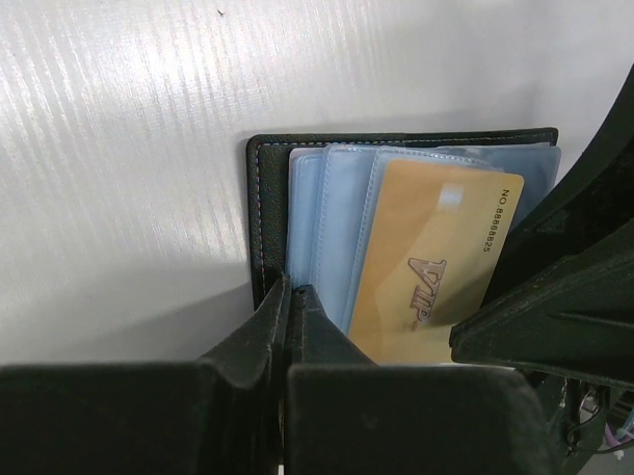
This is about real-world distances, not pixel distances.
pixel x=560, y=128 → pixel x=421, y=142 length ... 5.2 inches
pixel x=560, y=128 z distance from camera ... 9.5 inches
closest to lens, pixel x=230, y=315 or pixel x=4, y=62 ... pixel x=4, y=62
